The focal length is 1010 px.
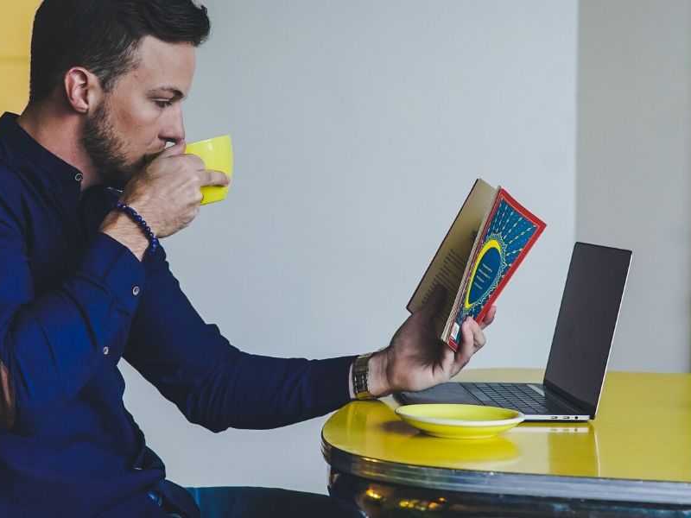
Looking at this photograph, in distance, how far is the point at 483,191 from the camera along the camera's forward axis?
1.44m

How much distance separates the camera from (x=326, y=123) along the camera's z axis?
2522 millimetres

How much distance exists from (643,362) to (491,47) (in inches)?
57.9

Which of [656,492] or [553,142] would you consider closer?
[656,492]

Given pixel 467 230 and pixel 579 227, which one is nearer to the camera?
pixel 467 230

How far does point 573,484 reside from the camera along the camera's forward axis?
1.09 metres

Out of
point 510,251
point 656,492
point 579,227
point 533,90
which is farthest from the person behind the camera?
point 579,227

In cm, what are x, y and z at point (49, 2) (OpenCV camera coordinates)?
(-41, -36, 142)

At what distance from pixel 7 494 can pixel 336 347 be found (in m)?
1.35

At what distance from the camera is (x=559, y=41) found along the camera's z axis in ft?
8.20

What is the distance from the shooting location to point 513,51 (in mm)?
2500

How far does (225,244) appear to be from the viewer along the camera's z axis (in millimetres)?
2547

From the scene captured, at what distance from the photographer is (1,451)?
1258 millimetres

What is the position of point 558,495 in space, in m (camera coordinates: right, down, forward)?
(0.23, 0.26, 1.09)

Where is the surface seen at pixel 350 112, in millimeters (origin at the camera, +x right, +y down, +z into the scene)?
(12, -365, 2522)

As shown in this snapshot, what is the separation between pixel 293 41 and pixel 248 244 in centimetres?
52

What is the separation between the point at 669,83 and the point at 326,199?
149 cm

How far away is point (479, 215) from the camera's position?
1.44 meters

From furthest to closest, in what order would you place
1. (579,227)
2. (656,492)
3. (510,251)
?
(579,227), (510,251), (656,492)

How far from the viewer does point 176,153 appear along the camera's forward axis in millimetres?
1425

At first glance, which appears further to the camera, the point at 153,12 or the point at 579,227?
the point at 579,227

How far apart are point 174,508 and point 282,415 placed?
0.22m

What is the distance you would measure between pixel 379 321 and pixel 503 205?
4.22 feet
